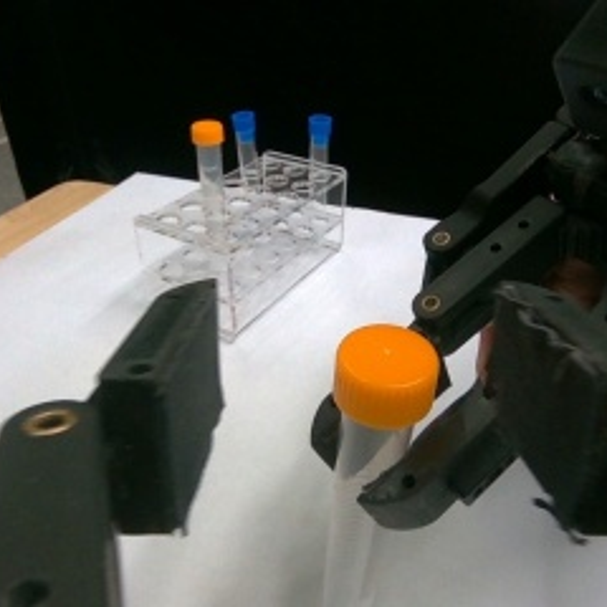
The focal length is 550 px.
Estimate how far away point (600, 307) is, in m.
0.127
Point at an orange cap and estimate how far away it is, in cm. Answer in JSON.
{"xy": [385, 357], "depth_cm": 11.0}
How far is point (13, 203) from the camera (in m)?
1.973
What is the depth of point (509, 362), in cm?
8.8
